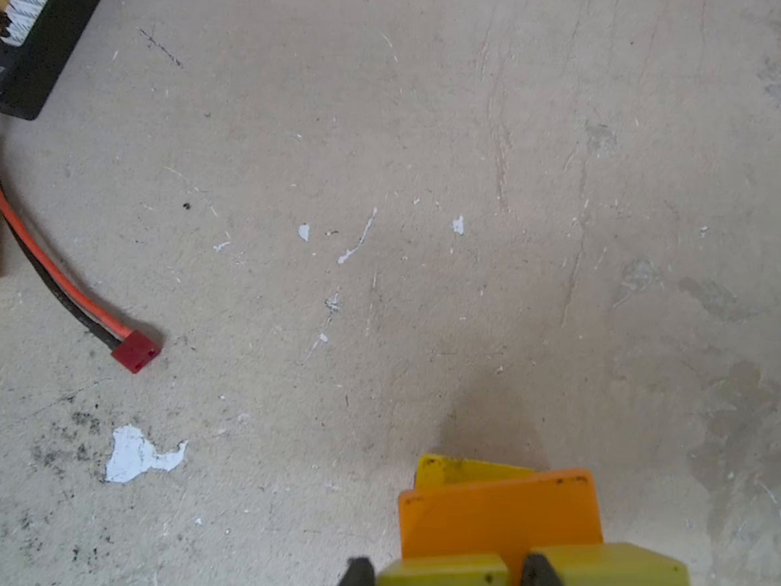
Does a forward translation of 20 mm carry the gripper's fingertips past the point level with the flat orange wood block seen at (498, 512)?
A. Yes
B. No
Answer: B. No
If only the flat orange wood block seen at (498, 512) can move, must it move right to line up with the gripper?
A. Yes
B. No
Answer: B. No
